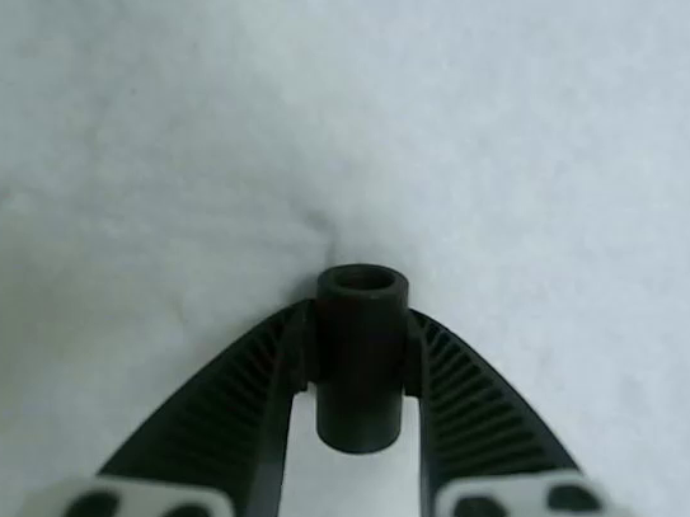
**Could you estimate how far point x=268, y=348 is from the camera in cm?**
12.0 centimetres

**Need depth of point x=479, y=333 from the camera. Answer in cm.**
16.0 centimetres

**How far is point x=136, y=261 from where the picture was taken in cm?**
14.9 centimetres

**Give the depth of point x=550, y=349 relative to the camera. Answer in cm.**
16.2 centimetres

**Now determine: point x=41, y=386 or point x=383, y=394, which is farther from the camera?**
Point x=41, y=386

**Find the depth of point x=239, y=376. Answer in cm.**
10.6 centimetres

